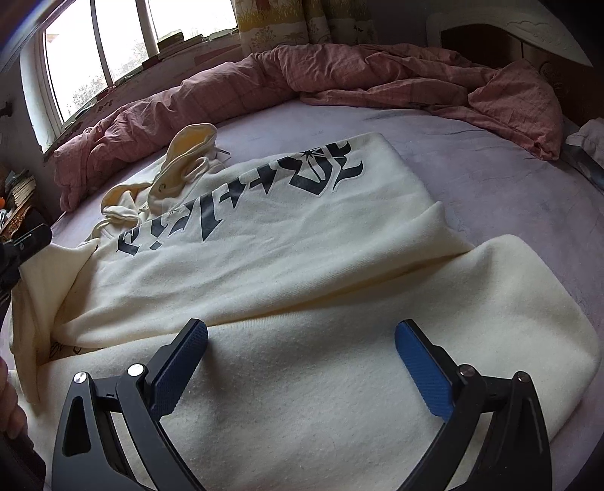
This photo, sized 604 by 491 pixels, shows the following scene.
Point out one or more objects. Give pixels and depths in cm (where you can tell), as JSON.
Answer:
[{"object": "hoodie", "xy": [302, 264], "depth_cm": 17.0}, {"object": "headboard", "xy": [509, 30]}]

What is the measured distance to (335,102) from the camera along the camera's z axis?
501 millimetres

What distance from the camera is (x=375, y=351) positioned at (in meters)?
0.104

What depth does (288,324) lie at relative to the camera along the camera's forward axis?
0.113 metres

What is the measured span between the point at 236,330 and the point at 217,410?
0.145 feet

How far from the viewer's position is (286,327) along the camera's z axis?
0.366ft

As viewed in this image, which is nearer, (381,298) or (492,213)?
(381,298)

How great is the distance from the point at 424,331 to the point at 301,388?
70 mm

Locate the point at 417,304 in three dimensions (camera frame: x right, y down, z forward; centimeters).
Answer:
(6.2, 2.7, 11.1)

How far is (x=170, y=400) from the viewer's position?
63mm

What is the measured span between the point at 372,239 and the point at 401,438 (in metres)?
0.130

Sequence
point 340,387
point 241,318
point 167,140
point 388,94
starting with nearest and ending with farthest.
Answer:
point 340,387, point 241,318, point 388,94, point 167,140

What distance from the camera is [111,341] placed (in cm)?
12.9

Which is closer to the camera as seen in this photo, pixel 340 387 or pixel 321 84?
pixel 340 387

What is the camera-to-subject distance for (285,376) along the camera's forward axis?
9.9 centimetres

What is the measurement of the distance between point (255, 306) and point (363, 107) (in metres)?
0.539

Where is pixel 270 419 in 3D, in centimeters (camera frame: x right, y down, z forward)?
(-1.5, 7.7, 8.8)

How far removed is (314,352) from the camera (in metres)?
0.105
